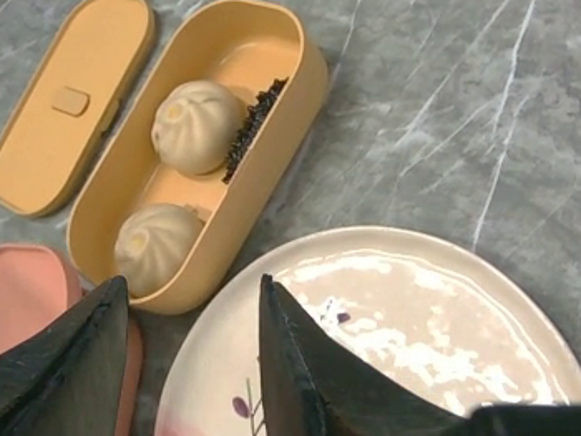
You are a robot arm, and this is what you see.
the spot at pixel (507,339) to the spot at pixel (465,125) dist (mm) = 111
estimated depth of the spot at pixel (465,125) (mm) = 341
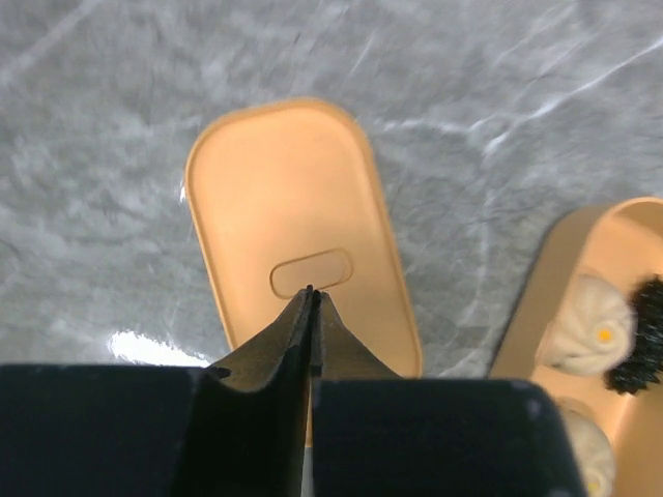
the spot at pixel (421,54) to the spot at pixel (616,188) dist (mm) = 151
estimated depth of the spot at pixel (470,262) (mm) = 246
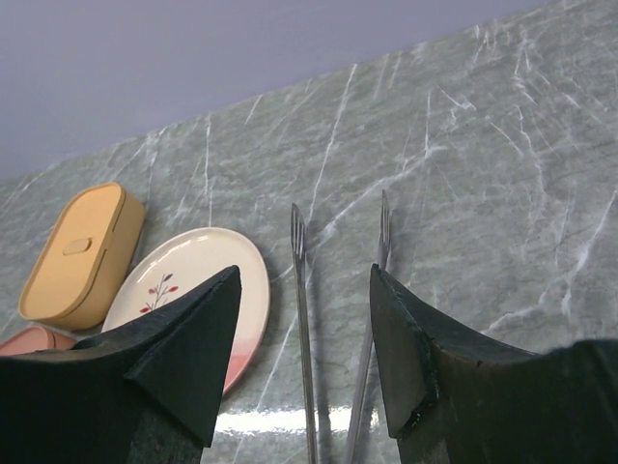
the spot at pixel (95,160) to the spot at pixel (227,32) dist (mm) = 341
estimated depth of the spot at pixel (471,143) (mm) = 392
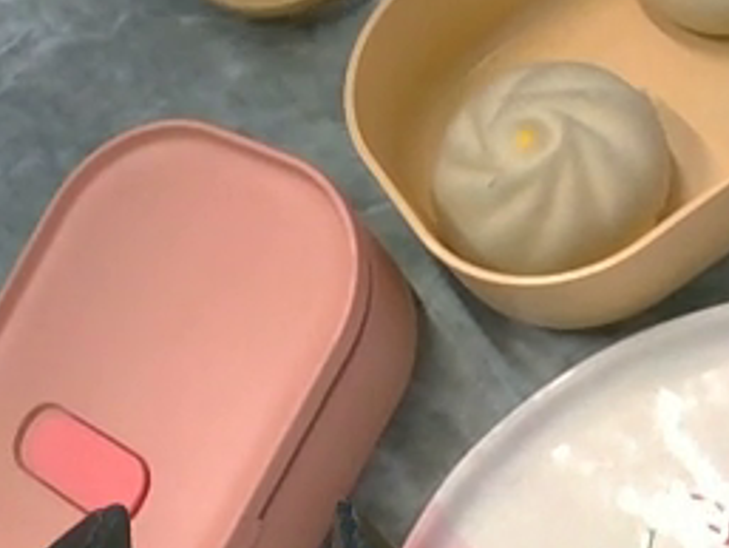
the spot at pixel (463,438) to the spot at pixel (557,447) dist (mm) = 29
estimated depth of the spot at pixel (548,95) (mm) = 280
